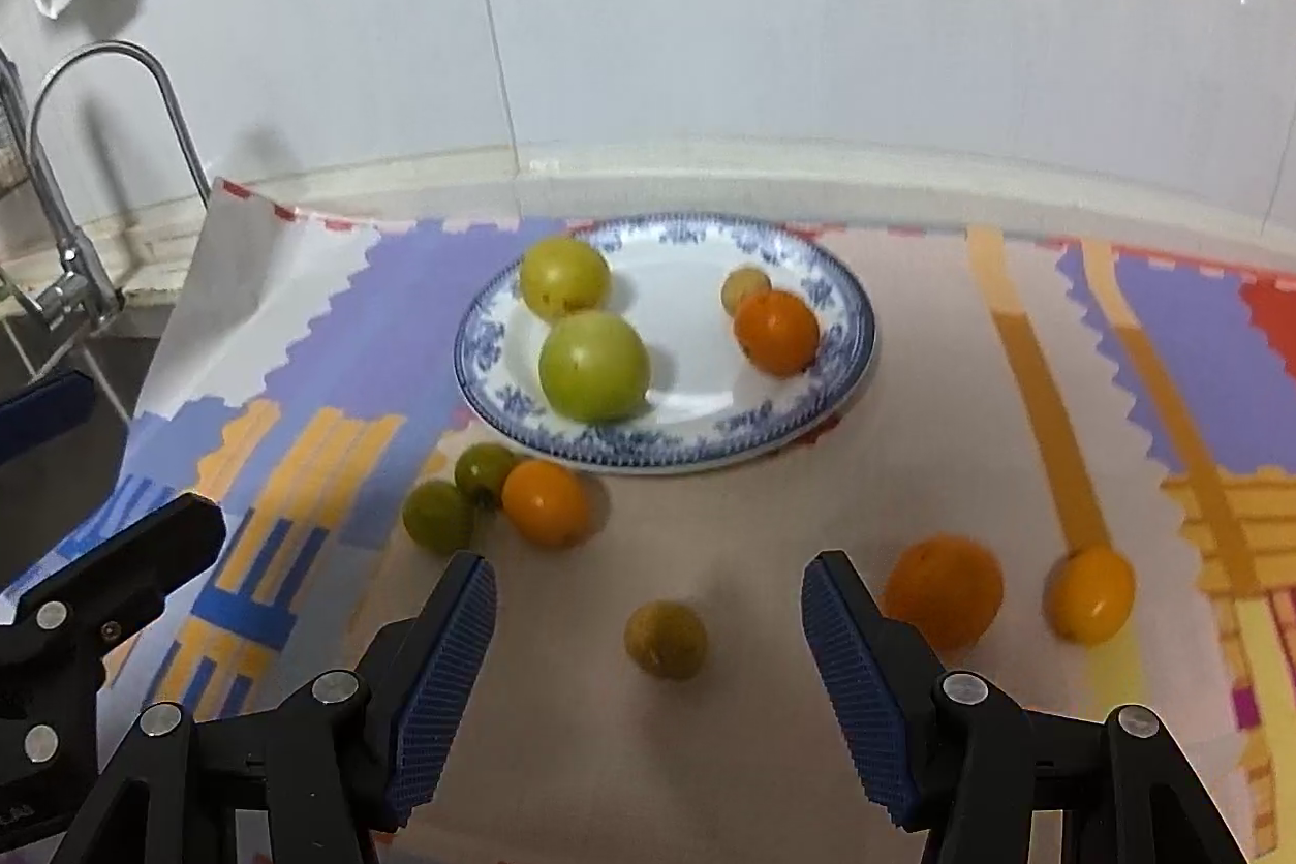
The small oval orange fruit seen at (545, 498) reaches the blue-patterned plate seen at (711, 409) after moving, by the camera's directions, 3 in right, 1 in up and 2 in forward.
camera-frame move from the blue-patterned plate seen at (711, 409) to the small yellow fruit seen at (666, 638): 1 in left, 3 in down and 4 in back
